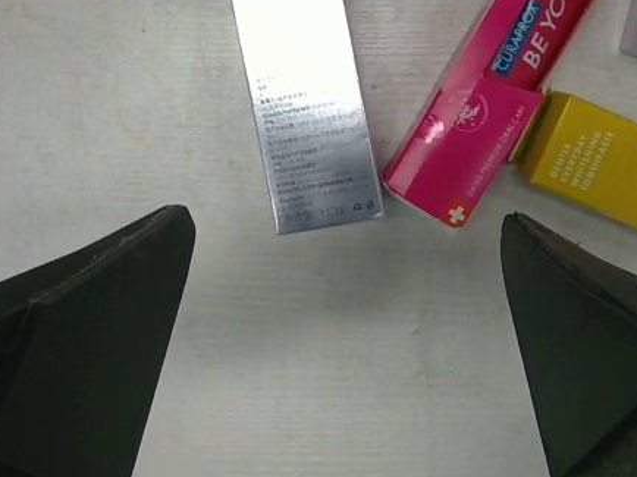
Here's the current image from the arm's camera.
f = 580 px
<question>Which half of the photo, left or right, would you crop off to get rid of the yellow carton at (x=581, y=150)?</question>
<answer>Right.</answer>
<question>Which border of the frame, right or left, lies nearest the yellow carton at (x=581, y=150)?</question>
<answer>Right.</answer>
